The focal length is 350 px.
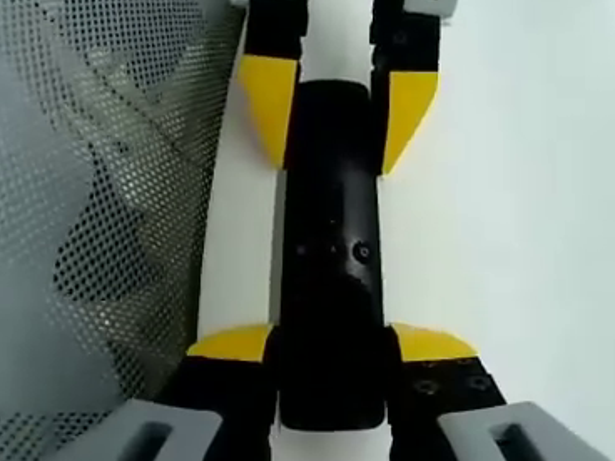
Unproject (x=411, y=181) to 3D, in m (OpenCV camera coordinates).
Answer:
(0.048, -0.022, 0.157)

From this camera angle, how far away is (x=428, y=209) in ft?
0.498

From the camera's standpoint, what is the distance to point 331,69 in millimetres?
181

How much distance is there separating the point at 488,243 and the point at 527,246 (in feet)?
0.069

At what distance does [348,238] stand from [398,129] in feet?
0.158

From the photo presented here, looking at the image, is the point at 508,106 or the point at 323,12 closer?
the point at 508,106

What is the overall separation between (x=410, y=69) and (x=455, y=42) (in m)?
0.105

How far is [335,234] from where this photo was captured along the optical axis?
137mm

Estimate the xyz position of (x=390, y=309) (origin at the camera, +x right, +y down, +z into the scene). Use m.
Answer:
(0.033, 0.033, 0.139)

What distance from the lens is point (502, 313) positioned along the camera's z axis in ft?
0.439

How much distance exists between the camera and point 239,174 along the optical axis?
6.43 inches

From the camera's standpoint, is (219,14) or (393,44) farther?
(219,14)

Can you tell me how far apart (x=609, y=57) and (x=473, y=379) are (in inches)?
11.11

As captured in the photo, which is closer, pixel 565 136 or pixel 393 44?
pixel 393 44

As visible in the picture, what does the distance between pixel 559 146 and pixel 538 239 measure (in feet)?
0.202

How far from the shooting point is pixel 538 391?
120 millimetres

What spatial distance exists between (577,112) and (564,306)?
4.88 inches

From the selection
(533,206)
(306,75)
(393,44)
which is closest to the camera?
(393,44)

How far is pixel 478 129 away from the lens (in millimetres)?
163

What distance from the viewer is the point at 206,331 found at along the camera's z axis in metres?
0.141

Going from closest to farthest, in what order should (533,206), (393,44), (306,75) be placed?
(393,44), (533,206), (306,75)

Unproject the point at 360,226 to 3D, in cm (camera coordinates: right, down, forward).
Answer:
(2.1, -0.1, 13.9)

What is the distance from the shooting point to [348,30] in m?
0.192
